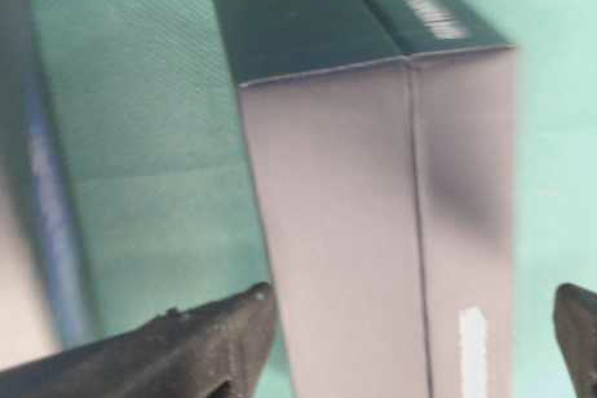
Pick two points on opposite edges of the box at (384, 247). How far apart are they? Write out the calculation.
Physical span ≈ 5.1 cm
Opposite edges: (273, 270), (511, 222)
Apparent span = √((511 − 273)² + (270 − 222)²) = 243 px
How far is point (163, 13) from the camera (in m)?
0.227
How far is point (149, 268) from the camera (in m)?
0.269
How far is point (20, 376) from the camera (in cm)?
10.9
